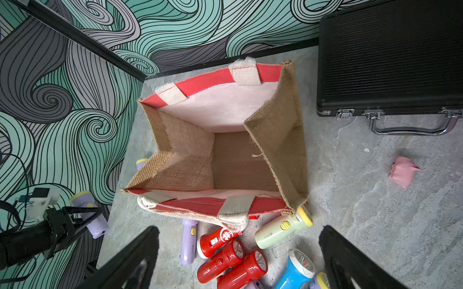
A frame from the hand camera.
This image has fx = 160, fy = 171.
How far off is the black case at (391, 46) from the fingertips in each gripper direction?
Right by 0.282 metres, up by 0.103 metres and forward by 0.277 metres

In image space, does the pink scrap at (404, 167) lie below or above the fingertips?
Above

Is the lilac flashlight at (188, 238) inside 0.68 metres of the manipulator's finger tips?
Yes

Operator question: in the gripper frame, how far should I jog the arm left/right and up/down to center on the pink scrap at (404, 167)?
Right by 0.285 metres and down by 0.070 metres

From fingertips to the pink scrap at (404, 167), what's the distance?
0.338 metres

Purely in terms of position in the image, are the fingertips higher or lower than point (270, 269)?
Higher

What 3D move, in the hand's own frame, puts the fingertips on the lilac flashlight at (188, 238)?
Left by 0.123 metres, down by 0.311 metres and forward by 0.213 metres

